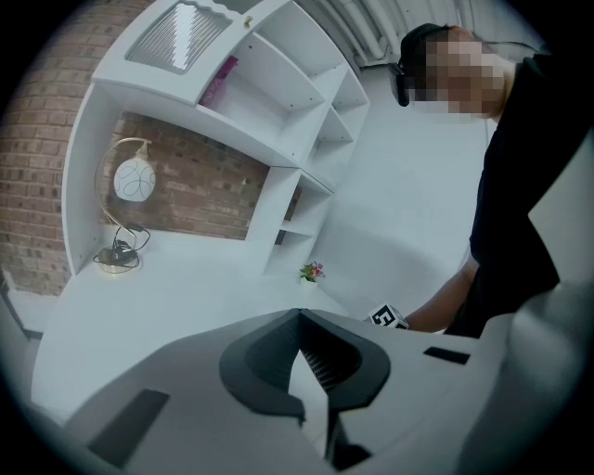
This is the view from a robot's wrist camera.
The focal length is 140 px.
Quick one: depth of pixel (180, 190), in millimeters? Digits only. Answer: 518
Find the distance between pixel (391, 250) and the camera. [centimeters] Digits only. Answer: 69.1
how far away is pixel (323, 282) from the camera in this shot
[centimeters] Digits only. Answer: 93.8
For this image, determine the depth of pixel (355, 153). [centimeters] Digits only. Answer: 87.3
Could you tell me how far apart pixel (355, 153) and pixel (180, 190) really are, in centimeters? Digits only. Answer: 108.9
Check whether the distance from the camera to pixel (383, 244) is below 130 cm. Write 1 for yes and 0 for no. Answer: 1
